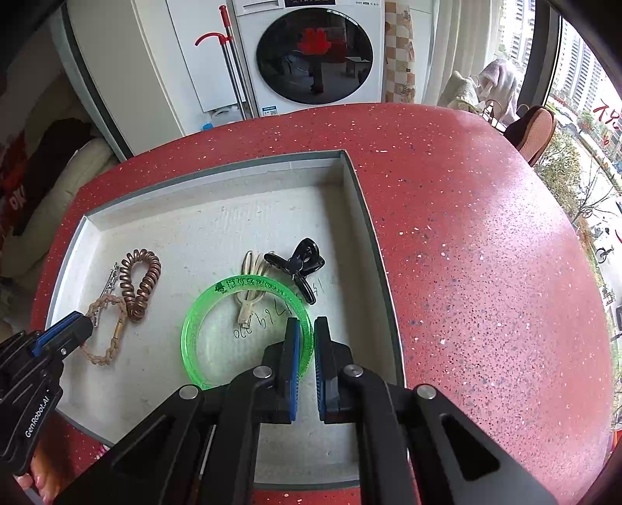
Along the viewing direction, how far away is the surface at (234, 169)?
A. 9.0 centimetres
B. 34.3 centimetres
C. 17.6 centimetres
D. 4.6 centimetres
C.
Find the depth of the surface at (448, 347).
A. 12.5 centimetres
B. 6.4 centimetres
A.
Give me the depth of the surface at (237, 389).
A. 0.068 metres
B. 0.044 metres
A.
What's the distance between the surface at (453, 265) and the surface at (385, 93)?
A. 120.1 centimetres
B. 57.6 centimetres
A.
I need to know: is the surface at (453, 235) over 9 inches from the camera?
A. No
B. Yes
A.
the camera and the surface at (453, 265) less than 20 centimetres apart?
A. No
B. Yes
B.
